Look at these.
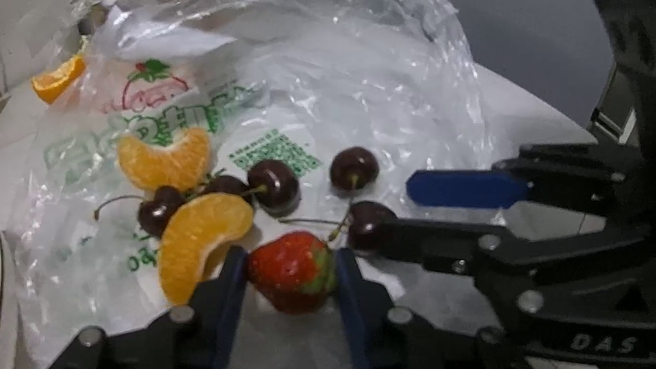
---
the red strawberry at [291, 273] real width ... 2.9 cm
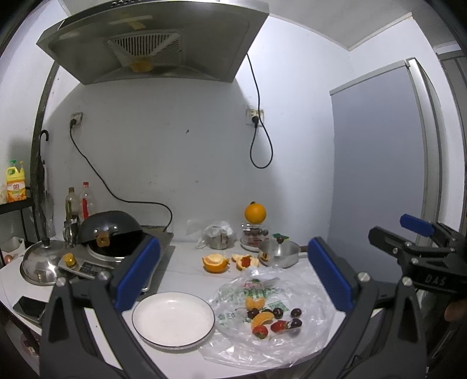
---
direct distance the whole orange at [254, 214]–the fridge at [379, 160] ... 56.5 cm
